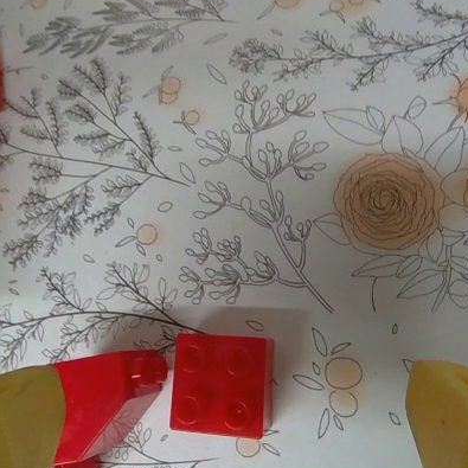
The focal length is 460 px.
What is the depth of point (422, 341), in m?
0.16
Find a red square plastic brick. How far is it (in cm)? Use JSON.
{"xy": [222, 372], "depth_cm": 15.3}
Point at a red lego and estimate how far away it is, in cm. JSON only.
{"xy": [111, 388], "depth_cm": 14.9}
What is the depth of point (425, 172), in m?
0.17
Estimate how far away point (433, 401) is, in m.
0.08
